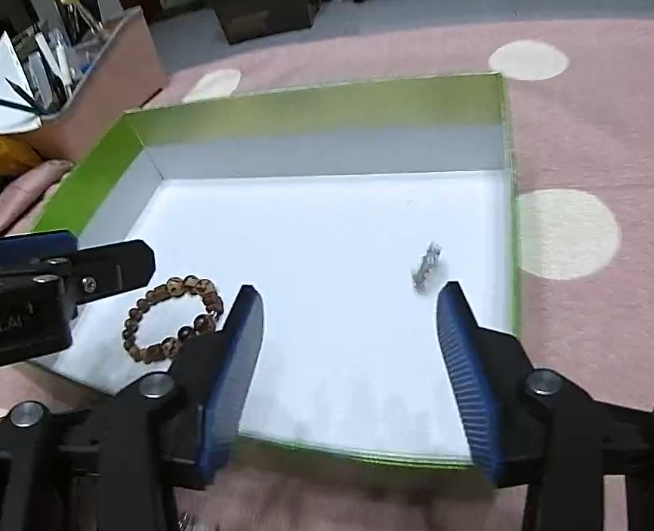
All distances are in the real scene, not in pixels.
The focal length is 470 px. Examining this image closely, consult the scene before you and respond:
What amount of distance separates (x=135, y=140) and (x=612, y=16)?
153.8 cm

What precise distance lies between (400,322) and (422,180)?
0.105 metres

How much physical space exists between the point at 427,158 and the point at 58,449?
0.262 meters

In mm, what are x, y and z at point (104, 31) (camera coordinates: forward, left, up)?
(432, 257, 251)

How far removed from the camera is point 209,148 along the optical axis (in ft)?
1.071

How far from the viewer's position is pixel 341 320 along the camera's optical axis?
246 mm

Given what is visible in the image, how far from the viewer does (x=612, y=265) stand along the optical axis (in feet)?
0.710

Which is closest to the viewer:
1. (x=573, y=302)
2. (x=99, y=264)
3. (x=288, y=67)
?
(x=99, y=264)

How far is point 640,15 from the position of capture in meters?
1.129

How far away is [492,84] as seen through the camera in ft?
0.759

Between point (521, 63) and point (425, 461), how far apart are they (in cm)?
35.5

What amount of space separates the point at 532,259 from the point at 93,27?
0.480 metres

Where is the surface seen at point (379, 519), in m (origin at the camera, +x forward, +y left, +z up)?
(0.178, -0.020, -0.111)

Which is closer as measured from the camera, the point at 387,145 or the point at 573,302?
the point at 573,302

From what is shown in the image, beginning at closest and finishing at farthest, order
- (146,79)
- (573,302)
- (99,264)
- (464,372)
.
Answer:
(464,372) < (99,264) < (573,302) < (146,79)

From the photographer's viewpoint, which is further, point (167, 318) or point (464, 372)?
point (167, 318)

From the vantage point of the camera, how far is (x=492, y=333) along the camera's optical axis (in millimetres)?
98

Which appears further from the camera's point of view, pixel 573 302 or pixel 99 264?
pixel 573 302

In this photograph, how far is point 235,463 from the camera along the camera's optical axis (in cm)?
21.0

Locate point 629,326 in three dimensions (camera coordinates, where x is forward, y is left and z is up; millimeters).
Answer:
(193, -146, -37)

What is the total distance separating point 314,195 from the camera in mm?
311

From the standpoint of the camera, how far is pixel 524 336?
0.694 feet

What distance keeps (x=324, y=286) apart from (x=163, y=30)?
238.2 cm
